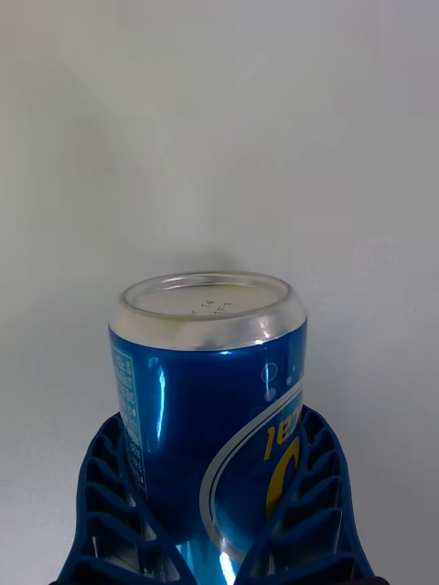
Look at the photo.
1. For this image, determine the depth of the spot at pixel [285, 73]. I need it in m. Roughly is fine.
around 0.14 metres
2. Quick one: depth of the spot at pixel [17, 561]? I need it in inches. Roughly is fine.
around 6 inches
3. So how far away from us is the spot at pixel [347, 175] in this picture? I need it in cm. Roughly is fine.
around 14 centimetres
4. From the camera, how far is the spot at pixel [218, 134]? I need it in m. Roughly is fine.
around 0.14 metres
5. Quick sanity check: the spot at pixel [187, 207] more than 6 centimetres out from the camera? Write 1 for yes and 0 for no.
1
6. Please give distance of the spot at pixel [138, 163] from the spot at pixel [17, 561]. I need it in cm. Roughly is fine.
around 18 centimetres
